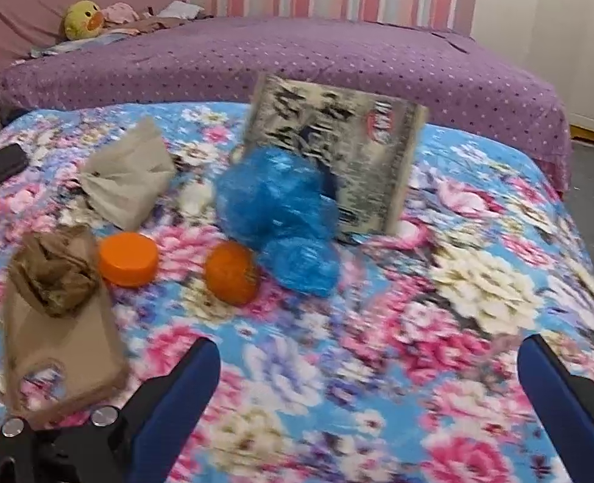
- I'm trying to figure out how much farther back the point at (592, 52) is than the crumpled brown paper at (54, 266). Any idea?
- approx. 1429 millimetres
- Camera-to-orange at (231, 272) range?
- approx. 196 millimetres
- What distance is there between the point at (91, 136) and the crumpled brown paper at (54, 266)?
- approx. 277 millimetres
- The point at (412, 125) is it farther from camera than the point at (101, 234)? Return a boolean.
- false
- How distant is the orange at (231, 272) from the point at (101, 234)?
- approx. 125 millimetres
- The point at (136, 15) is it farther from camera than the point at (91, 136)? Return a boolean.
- true
